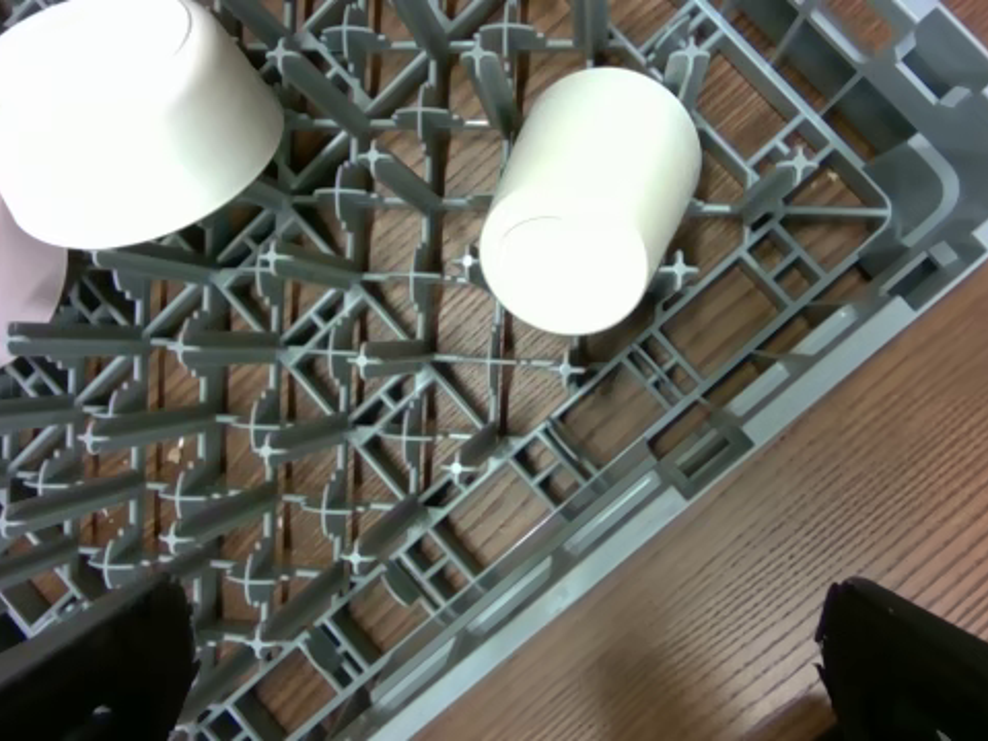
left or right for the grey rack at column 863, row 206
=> Right.
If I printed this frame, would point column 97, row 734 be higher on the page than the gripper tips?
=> No.
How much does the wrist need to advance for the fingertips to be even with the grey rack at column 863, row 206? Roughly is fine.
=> 229 mm.
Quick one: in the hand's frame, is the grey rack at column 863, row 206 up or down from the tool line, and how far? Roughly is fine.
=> Up by 13 mm.
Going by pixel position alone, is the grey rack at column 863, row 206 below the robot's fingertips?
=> No.
